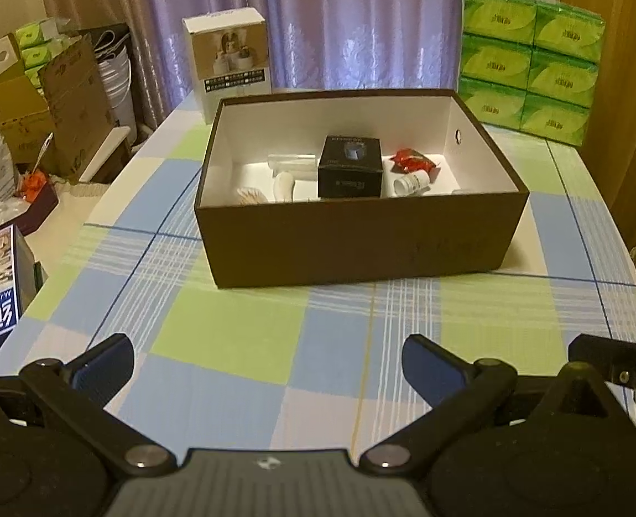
(1) distance from the spot at pixel (215, 331) to the spot at pixel (265, 483)? Answer in millimetres.
Solution: 378
(2) Which is nearest the camera out of the spot at pixel (259, 165) and the spot at pixel (215, 331)?
Solution: spot at pixel (215, 331)
(3) Distance from the spot at pixel (136, 314) to the spot at pixel (360, 390)? Answer in millimetres.
Solution: 257
(4) Quick check: how far is the spot at pixel (613, 229) from the spot at pixel (385, 119)? Answer in millimetres.
Solution: 397
(5) I want the one farther from the camera, the spot at pixel (265, 483) or the spot at pixel (385, 119).
Solution: spot at pixel (385, 119)
